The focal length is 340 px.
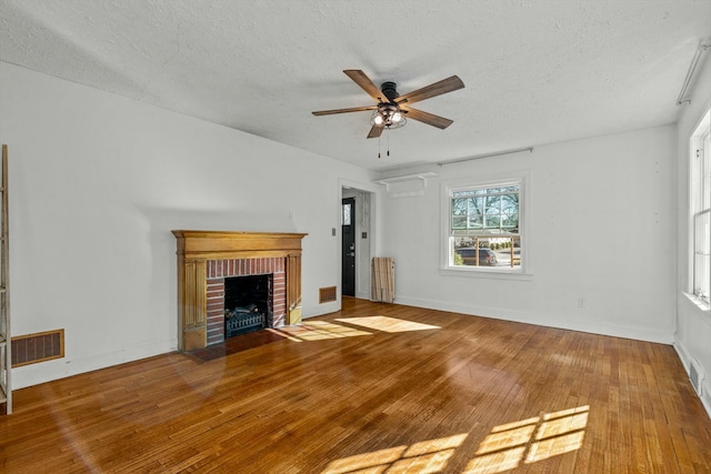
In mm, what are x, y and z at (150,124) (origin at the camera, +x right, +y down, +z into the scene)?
(-2068, -1132, 3396)

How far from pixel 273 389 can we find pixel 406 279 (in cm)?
383

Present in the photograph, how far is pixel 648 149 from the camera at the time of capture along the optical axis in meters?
3.97

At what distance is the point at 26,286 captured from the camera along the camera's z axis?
8.82 feet

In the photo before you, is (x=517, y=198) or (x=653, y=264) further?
(x=517, y=198)

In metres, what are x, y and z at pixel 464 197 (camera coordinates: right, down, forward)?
(1.80, -0.66, 5.53)

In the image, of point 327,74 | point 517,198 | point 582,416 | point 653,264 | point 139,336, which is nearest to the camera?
point 582,416

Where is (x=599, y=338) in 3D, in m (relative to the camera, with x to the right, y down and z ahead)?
(2.97, 1.23, 4.09)

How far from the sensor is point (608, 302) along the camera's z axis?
4215 millimetres

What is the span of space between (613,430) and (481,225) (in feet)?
11.7

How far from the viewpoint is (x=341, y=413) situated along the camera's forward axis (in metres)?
2.29

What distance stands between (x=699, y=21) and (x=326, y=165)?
13.8ft

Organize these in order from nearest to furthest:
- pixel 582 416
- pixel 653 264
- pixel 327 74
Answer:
1. pixel 582 416
2. pixel 327 74
3. pixel 653 264

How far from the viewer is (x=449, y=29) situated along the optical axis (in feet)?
7.08

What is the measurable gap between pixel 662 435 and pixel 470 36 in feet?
9.12

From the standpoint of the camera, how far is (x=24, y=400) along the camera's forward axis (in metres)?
2.45

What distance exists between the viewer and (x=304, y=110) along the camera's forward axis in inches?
138

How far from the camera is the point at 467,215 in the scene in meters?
5.53

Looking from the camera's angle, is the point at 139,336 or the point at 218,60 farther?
the point at 139,336

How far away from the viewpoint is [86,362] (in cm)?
296

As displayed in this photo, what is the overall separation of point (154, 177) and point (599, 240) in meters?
5.26

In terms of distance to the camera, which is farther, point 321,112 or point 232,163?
point 232,163

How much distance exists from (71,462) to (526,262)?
5089 mm
